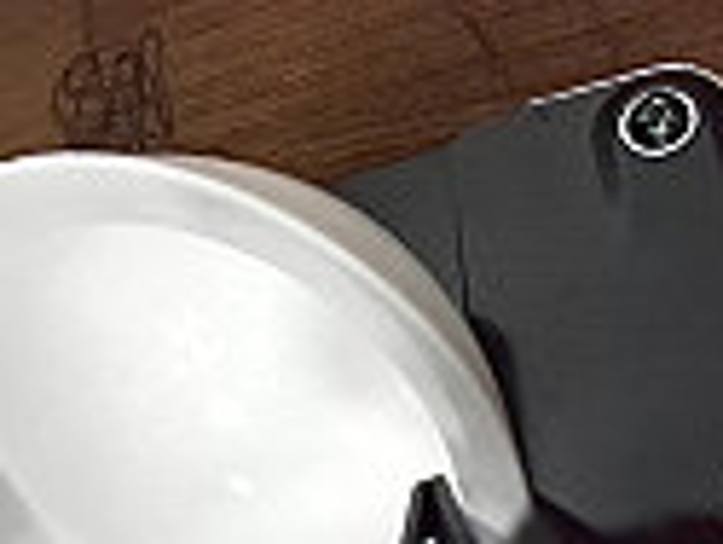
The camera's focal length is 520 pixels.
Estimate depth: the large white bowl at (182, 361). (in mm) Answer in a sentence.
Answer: From where the picture was taken, the large white bowl at (182, 361) is about 160 mm away.
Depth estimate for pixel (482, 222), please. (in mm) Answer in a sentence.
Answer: Looking through the camera, pixel (482, 222) is about 458 mm away.
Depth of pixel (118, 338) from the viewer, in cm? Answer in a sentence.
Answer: From the viewpoint of this photo, pixel (118, 338) is 15.9 cm away.
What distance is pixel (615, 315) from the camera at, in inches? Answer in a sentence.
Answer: The distance between the lens and pixel (615, 315) is 15.4 in.
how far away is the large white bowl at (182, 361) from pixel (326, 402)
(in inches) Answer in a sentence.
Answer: Going straight from pixel (326, 402) to the large white bowl at (182, 361) covers 1.8 in.
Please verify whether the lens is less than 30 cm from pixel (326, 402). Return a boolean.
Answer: True
